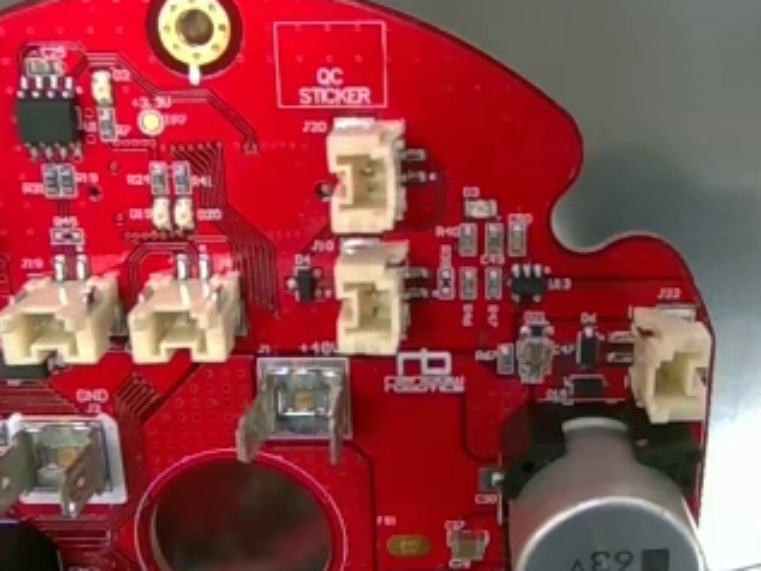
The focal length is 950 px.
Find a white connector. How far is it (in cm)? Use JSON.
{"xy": [368, 164], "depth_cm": 9.1}
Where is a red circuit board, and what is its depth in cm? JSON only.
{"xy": [421, 452], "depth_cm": 10.1}
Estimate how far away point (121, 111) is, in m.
0.090
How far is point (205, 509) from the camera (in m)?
0.102
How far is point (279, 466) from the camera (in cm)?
10.1
